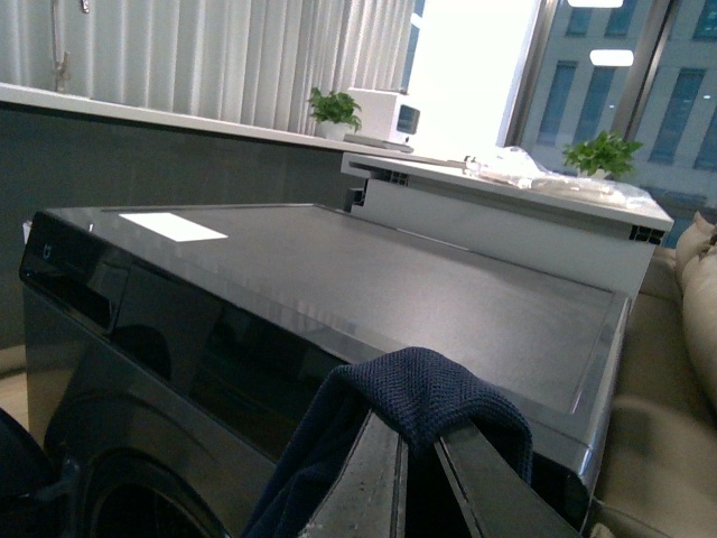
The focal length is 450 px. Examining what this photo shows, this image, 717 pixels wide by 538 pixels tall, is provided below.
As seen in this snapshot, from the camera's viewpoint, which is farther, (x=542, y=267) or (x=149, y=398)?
(x=542, y=267)

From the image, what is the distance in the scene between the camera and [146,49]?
1.957 m

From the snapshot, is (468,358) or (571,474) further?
(468,358)

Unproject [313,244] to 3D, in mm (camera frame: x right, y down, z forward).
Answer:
(-63, -40, 611)

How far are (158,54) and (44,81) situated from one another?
1.702 ft

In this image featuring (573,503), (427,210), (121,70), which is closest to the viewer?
(573,503)

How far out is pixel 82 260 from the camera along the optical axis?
0.470 m

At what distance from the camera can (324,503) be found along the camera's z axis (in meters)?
0.062

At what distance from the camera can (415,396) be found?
0.084 meters

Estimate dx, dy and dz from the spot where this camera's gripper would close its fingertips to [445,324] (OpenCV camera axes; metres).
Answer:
(0.071, 0.023, 0.307)

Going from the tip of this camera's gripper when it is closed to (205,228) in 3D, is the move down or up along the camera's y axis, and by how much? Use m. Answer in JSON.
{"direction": "up", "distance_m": 0.084}

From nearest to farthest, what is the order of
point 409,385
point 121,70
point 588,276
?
point 409,385 → point 588,276 → point 121,70

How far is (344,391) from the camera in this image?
0.315 ft

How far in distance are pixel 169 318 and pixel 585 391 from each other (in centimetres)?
34.5

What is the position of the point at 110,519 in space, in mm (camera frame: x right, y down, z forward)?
(-304, 299, 539)

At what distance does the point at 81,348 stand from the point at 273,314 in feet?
0.867

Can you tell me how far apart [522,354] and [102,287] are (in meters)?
0.408

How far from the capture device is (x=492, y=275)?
635mm

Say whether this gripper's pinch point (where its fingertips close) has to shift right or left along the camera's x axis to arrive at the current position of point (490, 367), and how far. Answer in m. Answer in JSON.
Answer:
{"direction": "right", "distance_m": 0.091}

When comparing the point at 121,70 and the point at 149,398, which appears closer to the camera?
the point at 149,398

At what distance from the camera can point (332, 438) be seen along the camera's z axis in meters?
0.100

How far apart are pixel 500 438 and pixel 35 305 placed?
59.4 cm

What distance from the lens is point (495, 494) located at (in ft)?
0.205

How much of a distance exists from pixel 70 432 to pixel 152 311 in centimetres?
25.6

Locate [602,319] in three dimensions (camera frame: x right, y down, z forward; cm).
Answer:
(27.9, 5.2, 50.8)

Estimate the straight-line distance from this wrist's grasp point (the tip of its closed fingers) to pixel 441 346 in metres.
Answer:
0.265

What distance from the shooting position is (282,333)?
1.075ft
